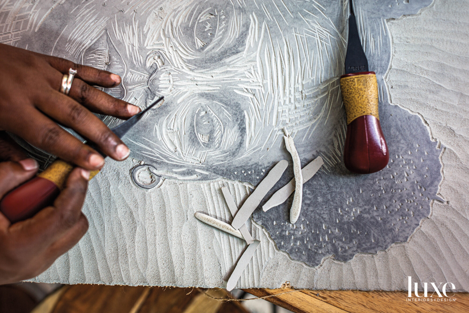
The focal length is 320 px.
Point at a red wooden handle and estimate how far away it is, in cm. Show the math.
Position in the image: (365, 146)
Edge pixels: (364, 115), (366, 173)
Apparent size = sqrt((366 - 364)^2 + (173 - 115)^2) = 58 px
Actual size: about 4.9 cm
Depth = focal length * actual size / apparent size = 320 * 4.9 / 58 = 27.0 cm
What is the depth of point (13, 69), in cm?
23.6
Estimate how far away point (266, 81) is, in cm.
29.2
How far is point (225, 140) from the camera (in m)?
0.293
